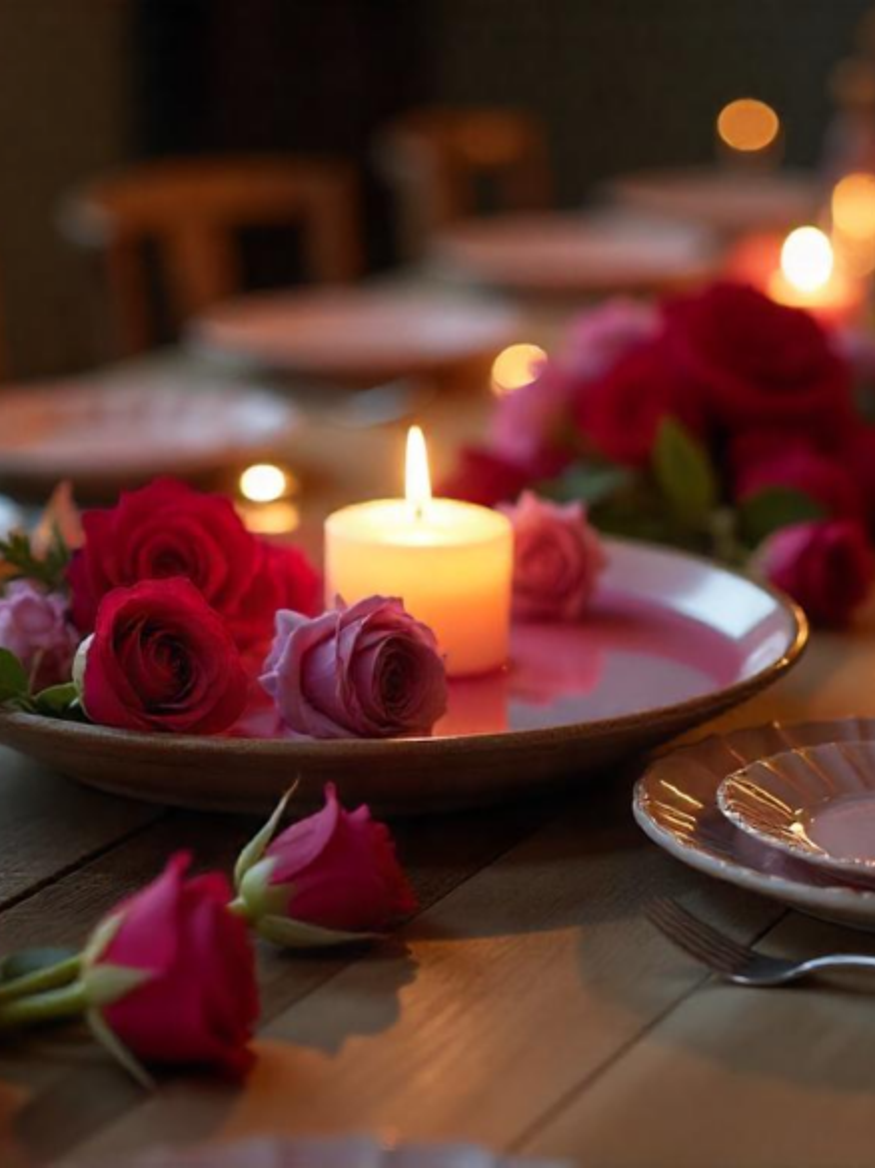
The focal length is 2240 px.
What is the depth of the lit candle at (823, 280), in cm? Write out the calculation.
Edge pixels: (776, 254), (865, 289)
True span ≈ 9.0 cm
Span in pixels = sqrt((865 - 776)^2 + (289 - 254)^2) = 96 px
Depth = focal length * true span / span in pixels = 2240 * 9.0 / 96 = 210.0 cm
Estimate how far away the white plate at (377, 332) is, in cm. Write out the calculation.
Edge pixels: (187, 332), (523, 332)
True span ≈ 34.9 cm
Span in pixels = 523 - 187 = 336 px
Depth = focal length * true span / span in pixels = 2240 * 34.9 / 336 = 232.7 cm
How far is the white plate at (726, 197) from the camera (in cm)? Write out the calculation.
Edge pixels: (603, 194), (819, 206)
True span ≈ 30.8 cm
Span in pixels = sqrt((819 - 603)^2 + (206 - 194)^2) = 216 px
Depth = focal length * true span / span in pixels = 2240 * 30.8 / 216 = 319.4 cm
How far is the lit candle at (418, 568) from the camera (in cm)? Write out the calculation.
Edge pixels: (335, 511), (502, 666)
True span ≈ 12.0 cm
Span in pixels = sqrt((502 - 335)^2 + (666 - 511)^2) = 228 px
Depth = focal length * true span / span in pixels = 2240 * 12.0 / 228 = 117.9 cm
